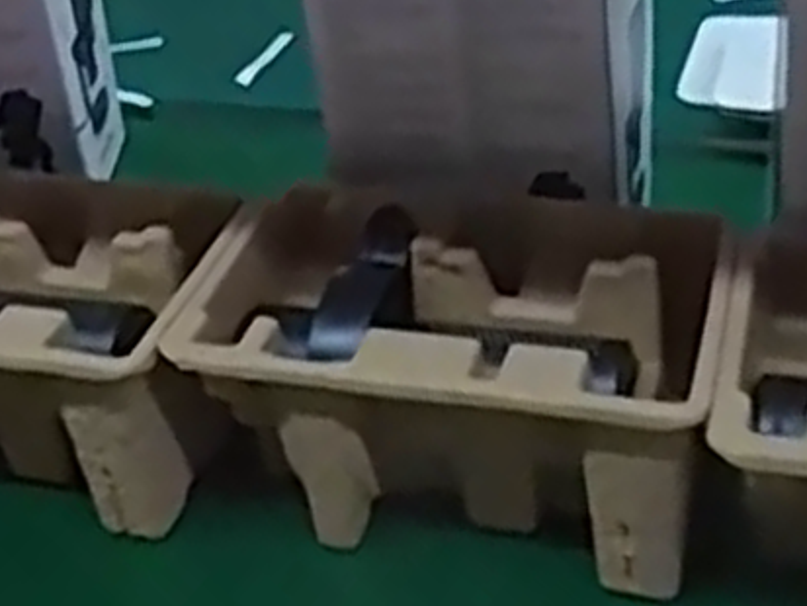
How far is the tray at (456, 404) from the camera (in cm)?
63.0
